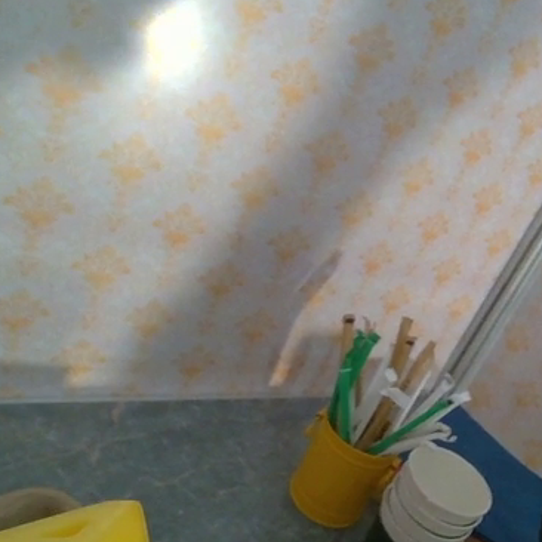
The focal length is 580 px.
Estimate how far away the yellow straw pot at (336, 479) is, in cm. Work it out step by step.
True span ≈ 8.7 cm
Edge pixels: (304, 457), (369, 499)
Apparent span = √((369 − 304)² + (499 − 457)²) = 77 px
Distance = focal length × true span ÷ apparent span = 580 × 8.7 ÷ 77 = 65.5 cm
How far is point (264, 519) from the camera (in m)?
0.636
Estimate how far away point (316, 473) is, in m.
0.649
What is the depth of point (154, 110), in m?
0.554
